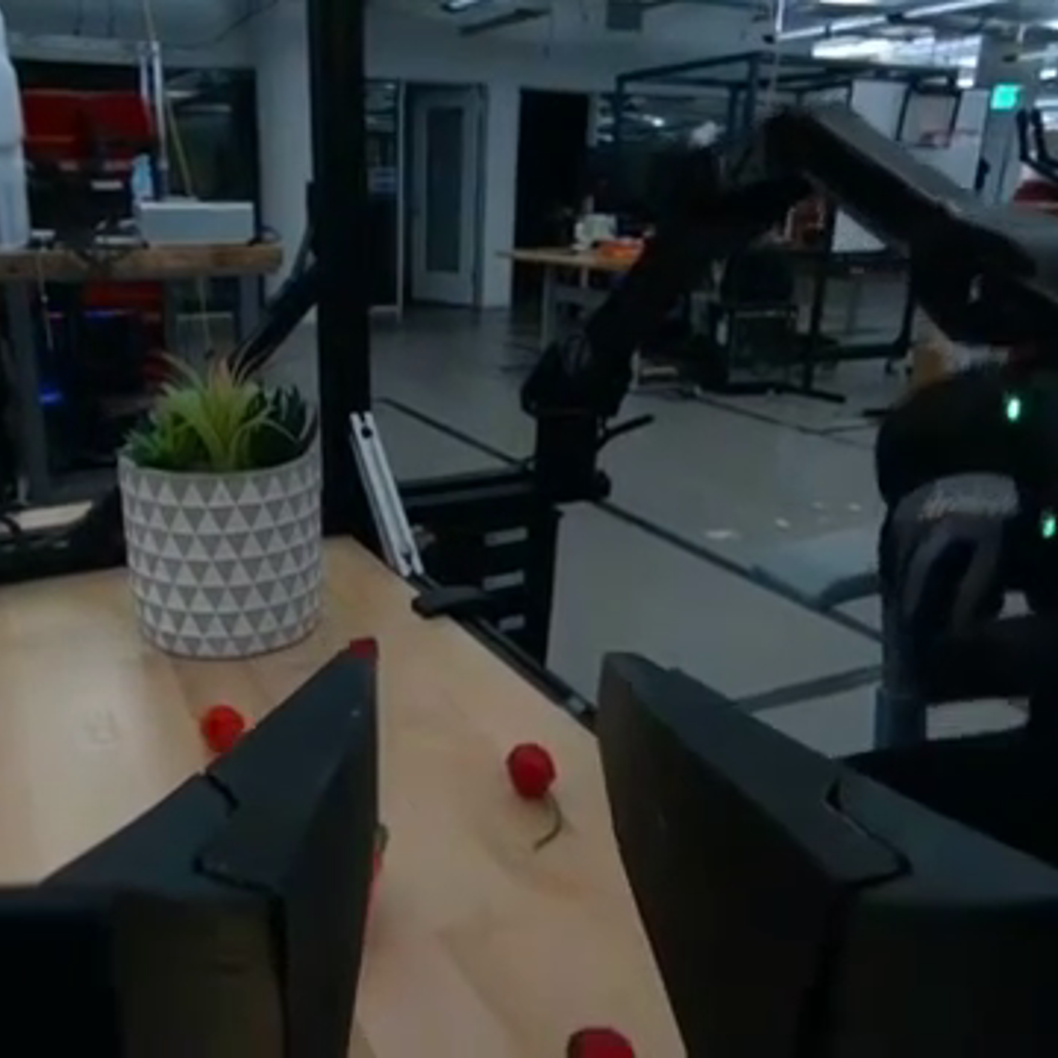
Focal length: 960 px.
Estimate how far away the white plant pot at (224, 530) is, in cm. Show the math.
True span ≈ 12.7 cm
Edges: (127, 561), (320, 549)
Apparent span = √((320 − 127)² + (561 − 549)²) = 193 px
Distance = focal length × true span ÷ apparent span = 960 × 12.7 ÷ 193 = 63.2 cm
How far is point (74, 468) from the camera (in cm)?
345.7
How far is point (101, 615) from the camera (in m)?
0.696
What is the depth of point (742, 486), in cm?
376.1
